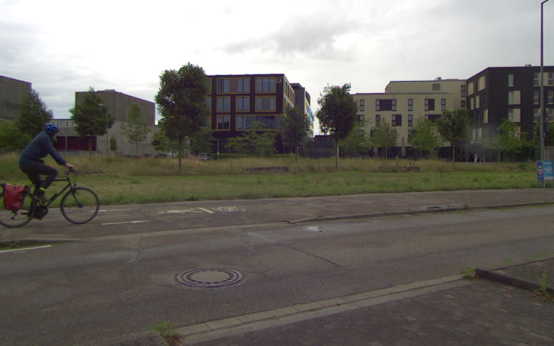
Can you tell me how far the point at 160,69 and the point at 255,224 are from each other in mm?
20512

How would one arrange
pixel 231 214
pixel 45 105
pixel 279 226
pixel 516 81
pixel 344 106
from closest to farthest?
pixel 279 226
pixel 231 214
pixel 344 106
pixel 45 105
pixel 516 81

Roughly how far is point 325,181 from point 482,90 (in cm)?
6965

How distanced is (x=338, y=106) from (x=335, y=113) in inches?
21.9

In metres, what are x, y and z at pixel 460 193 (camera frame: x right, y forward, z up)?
(6.48, 15.38, -0.68)

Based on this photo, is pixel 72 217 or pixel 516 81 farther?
pixel 516 81

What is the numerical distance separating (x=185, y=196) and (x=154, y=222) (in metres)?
3.81

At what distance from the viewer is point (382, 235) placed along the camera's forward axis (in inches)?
317

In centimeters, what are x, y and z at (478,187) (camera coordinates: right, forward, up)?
(817, 1768, -55)

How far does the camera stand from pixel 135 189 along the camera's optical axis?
1547 centimetres

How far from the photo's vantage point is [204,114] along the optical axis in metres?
27.5

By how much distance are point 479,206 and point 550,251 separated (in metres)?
6.15

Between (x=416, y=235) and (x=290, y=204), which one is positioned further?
(x=290, y=204)

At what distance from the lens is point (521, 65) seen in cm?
7505

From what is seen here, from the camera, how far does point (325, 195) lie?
46.6ft

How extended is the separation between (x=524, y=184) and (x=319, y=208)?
12.9 meters

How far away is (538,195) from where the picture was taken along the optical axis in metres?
15.0

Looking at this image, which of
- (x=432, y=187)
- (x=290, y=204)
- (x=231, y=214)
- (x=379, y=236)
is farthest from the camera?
(x=432, y=187)

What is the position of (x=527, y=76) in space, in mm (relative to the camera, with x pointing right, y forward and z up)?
(43669, 74824, 16124)

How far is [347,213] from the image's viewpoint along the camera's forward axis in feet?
34.6

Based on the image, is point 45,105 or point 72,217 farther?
point 45,105

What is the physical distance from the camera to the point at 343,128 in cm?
3311

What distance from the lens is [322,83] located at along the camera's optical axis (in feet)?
106
